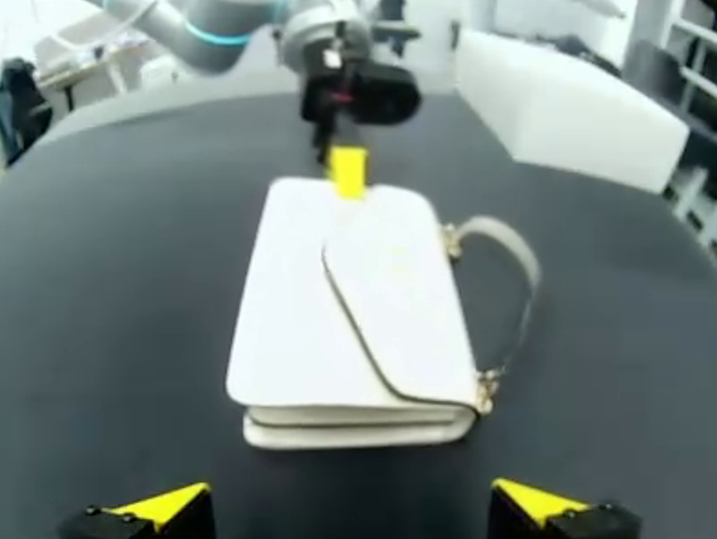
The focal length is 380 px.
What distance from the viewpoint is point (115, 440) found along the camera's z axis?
0.658 feet

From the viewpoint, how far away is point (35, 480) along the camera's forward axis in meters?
0.168

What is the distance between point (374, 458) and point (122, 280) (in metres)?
0.270

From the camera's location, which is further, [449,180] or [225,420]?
[449,180]

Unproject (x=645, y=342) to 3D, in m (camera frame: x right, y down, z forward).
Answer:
(0.268, 0.052, 0.284)

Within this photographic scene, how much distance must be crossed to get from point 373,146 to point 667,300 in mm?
410

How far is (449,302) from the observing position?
0.749ft

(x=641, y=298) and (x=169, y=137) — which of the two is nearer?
(x=641, y=298)

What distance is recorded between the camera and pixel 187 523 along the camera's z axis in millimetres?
80

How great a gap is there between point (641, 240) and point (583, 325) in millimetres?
231

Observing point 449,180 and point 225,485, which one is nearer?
point 225,485

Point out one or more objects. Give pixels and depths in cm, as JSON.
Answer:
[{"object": "bag", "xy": [351, 313], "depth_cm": 21.0}]

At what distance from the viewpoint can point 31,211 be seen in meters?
0.418

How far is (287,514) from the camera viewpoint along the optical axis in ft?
0.587

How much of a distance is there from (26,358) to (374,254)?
1.019 feet

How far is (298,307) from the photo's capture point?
21.3cm

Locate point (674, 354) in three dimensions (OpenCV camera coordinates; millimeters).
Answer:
(307, 63, 276)

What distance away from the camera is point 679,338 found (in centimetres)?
29.2
